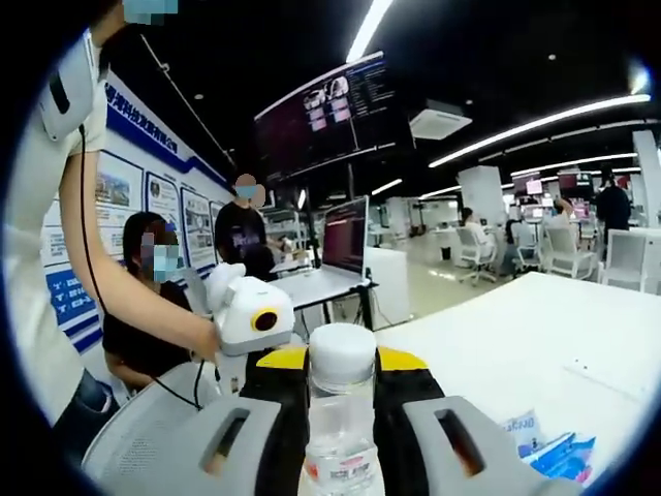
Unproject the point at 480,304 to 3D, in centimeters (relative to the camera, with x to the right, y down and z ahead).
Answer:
(48.2, 18.1, 62.3)

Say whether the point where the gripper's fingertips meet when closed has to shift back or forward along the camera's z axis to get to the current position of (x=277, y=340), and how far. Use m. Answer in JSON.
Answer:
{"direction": "forward", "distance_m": 0.071}

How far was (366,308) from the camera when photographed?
0.814 meters

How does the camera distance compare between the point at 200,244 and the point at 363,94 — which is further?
the point at 200,244

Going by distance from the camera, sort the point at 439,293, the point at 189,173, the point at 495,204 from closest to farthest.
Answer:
1. the point at 189,173
2. the point at 439,293
3. the point at 495,204

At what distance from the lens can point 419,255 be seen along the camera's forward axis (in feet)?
16.564

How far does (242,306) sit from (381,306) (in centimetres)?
202.0

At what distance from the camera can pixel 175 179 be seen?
184.6cm

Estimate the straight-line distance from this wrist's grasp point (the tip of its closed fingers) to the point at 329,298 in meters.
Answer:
0.453

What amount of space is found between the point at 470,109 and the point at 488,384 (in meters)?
3.592

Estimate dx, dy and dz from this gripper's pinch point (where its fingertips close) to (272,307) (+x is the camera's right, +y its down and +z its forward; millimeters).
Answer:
(-70, -7, 50)

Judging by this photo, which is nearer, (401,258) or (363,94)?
(363,94)

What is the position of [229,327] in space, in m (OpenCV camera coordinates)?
(-0.094, 0.064, 0.159)

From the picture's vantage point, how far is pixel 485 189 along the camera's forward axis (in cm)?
452.2

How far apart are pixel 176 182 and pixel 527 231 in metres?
4.536

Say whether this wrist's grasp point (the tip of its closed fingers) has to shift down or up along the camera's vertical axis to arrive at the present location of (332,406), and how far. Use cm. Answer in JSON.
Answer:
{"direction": "down", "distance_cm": 22.6}

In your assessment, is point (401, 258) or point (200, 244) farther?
point (200, 244)

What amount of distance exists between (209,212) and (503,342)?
3.660 m

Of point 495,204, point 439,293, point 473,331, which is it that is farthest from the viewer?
point 495,204

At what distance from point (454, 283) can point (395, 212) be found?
283.2 cm

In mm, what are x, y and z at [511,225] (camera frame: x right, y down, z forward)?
(2430, -369, 2380)

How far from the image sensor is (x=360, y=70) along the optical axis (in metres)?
0.502

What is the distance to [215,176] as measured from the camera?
3.270 m

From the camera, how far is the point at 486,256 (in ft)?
8.590

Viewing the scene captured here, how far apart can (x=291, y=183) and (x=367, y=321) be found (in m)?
0.602

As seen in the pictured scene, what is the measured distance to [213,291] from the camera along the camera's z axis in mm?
170

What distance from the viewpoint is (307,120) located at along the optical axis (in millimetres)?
649
